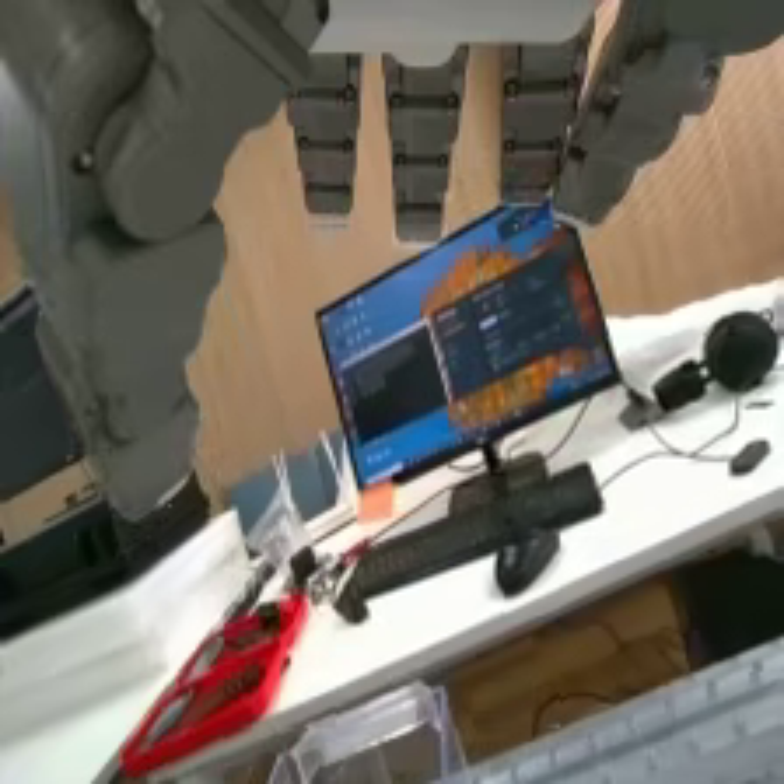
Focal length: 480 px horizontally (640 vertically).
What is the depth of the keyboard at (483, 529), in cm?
79.6
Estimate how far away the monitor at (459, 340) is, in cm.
92.7
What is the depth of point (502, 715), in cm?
158.0
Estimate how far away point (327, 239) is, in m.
2.700
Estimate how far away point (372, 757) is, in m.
0.287
